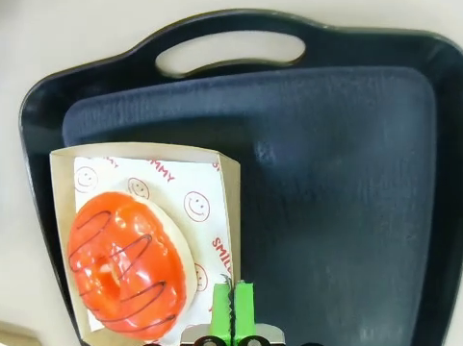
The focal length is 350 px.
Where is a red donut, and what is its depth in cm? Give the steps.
Position in the image: (124, 265)
Opposite edges: (85, 201), (173, 326)
Apparent span = √((173 - 85)² + (326 - 201)²) = 153 px
True span ≈ 8.4 cm
Depth = focal length × true span / apparent span = 350 × 8.4 / 153 = 19.2 cm
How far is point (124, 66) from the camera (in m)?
0.186
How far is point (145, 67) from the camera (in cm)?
19.0
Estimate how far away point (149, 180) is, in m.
0.179
